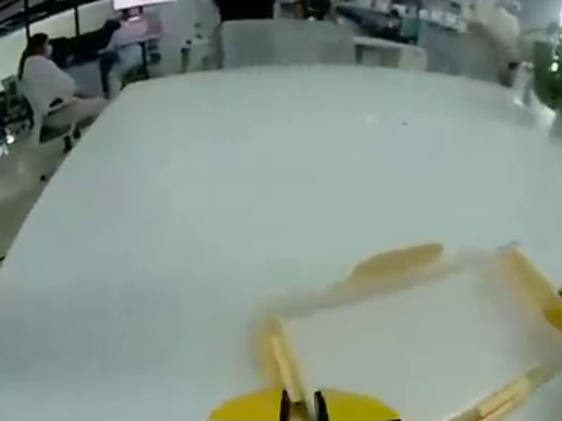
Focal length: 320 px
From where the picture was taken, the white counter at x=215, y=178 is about 31 cm away.
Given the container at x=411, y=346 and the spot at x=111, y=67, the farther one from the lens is the spot at x=111, y=67.
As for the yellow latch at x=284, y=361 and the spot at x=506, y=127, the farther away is the spot at x=506, y=127.
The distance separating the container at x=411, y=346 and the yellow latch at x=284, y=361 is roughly 7 cm.
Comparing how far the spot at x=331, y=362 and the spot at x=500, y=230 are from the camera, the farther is the spot at x=500, y=230.
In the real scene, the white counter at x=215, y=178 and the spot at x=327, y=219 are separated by 12 cm, point to point.
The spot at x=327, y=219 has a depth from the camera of 25 cm.
